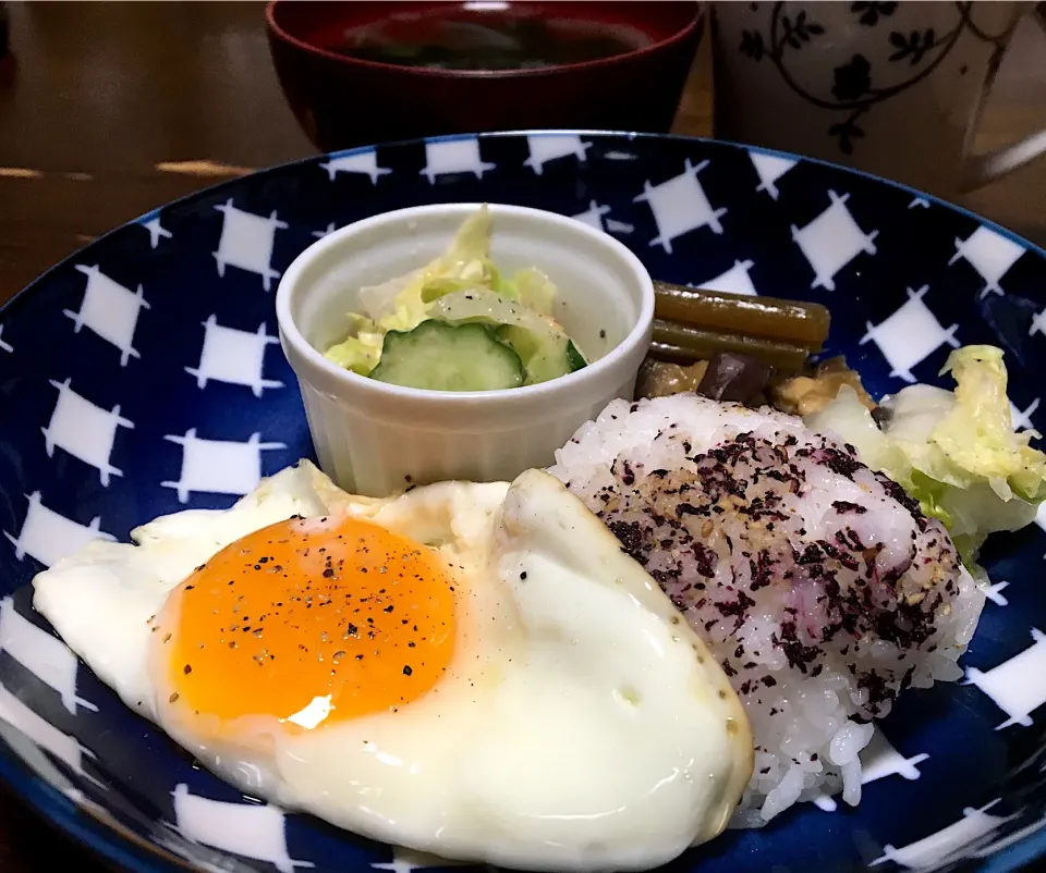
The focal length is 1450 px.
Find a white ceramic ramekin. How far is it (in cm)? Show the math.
Pixel: (439, 419)
Edges: (299, 383), (652, 305)
Apparent size = √((652 − 299)² + (383 − 305)²) = 362 px
True size ≈ 7.0 cm
Distance = focal length × true size / apparent size = 1450 × 7.0 / 362 = 28.0 cm
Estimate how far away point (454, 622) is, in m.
0.239
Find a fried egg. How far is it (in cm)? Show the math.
Pixel: (421, 668)
Edges: (39, 576), (747, 750)
Apparent size = √((747 − 39)² + (750 − 576)²) = 729 px
True size ≈ 11.5 cm
Distance = focal length × true size / apparent size = 1450 × 11.5 / 729 = 22.9 cm
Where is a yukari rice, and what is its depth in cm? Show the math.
Pixel: (782, 574)
Edges: (622, 401), (890, 704)
Apparent size = √((890 − 622)² + (704 − 401)²) = 405 px
True size ≈ 6.6 cm
Distance = focal length × true size / apparent size = 1450 × 6.6 / 405 = 23.6 cm
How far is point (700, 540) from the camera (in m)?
0.236
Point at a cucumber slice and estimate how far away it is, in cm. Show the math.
Pixel: (448, 358)
Edges: (381, 355), (522, 363)
Apparent size = √((522 − 381)² + (363 − 355)²) = 141 px
True size ≈ 2.6 cm
Distance = focal length × true size / apparent size = 1450 × 2.6 / 141 = 26.7 cm
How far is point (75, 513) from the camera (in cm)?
26.4
